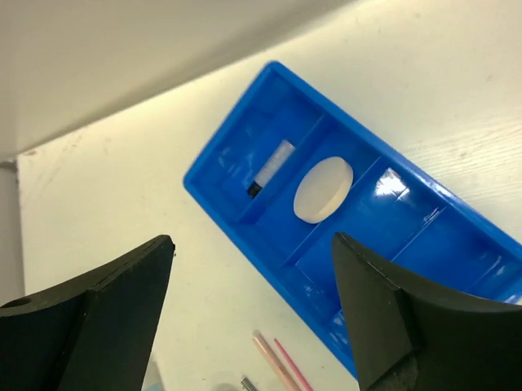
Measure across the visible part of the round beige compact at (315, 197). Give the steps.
True size ≈ 8.6 cm
Edge pixels: (297, 216), (348, 165)
Size in pixels = √((348 − 297)² + (216 − 165)²) = 72 px
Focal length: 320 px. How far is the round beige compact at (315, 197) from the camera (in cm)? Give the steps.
Depth = focal length × true size ÷ size in pixels = 320 × 8.6 ÷ 72 = 38.2 cm
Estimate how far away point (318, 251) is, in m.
0.425
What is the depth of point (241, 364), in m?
0.470
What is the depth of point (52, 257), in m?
0.667
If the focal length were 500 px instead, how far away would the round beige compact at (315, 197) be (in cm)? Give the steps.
Depth = focal length × true size ÷ size in pixels = 500 × 8.6 ÷ 72 = 59.7 cm
